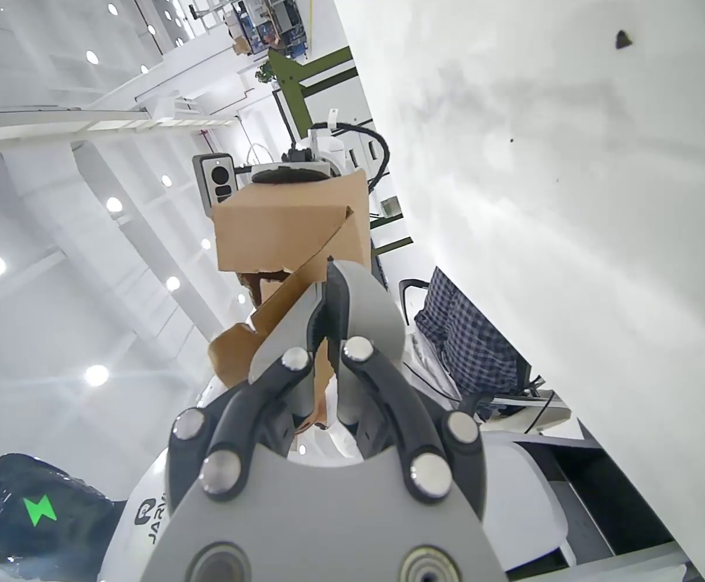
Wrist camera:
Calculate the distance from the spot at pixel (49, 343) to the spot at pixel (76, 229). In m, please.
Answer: 1.528m
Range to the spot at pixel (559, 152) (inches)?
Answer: 6.4in
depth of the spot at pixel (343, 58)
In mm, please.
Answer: 732mm
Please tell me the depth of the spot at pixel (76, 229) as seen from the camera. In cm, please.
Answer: 334.4cm
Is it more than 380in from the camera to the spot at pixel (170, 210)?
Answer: no
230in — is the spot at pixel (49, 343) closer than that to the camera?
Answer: yes
